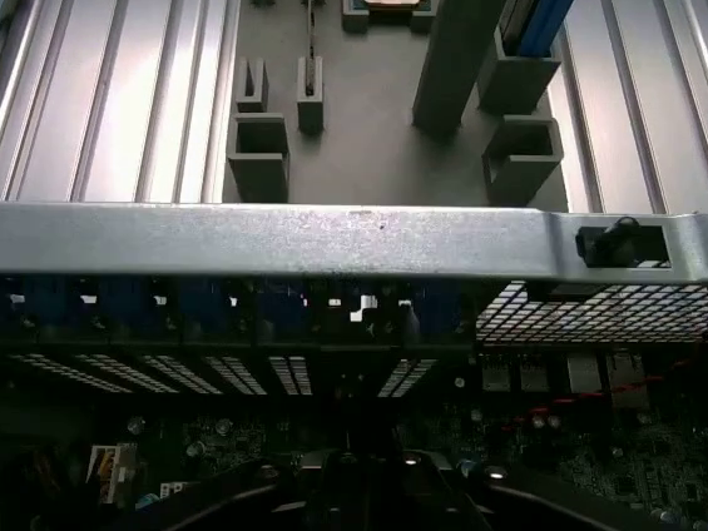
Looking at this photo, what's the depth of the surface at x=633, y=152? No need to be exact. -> About 0.32 meters
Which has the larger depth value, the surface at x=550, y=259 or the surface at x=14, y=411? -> The surface at x=14, y=411
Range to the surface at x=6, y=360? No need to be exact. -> About 0.15 meters
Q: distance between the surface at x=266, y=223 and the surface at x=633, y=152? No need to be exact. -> About 0.30 meters
